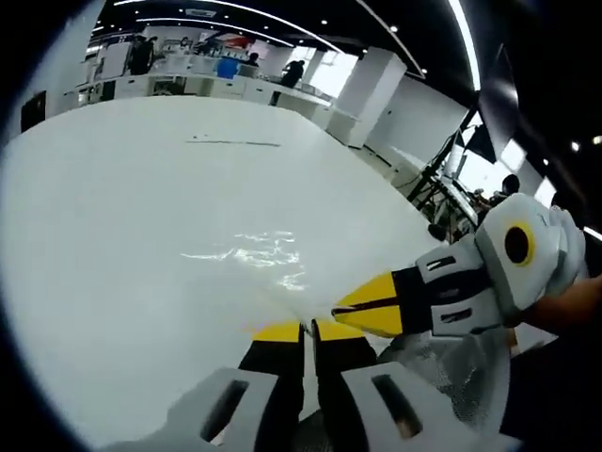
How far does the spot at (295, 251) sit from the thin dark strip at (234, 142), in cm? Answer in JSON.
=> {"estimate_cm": 40}
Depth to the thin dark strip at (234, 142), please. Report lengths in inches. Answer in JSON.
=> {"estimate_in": 20}
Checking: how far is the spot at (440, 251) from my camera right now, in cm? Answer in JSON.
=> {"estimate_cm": 13}
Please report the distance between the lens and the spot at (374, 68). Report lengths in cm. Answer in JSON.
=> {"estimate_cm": 294}
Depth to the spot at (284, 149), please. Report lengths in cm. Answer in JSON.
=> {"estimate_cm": 60}
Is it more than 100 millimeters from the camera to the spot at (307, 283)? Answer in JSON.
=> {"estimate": true}
